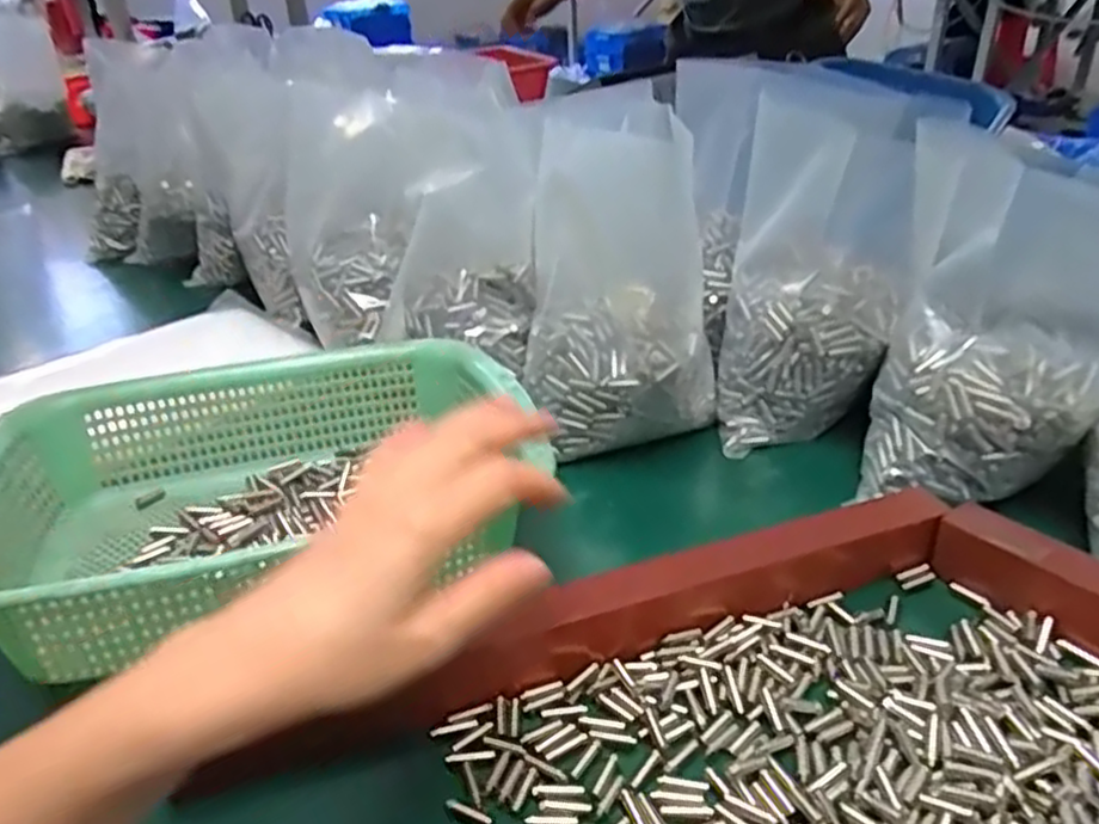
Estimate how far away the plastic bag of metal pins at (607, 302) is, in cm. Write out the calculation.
Endpoints: (558, 115), (590, 456)
Actual span ≈ 23.0 cm
Apparent span = sqrt((590 - 558)^2 + (456 - 115)^2) = 342 px
Focal length ≈ 820 px
Depth = focal length * actual span / apparent span = 820 * 23.0 / 342 = 55.1 cm
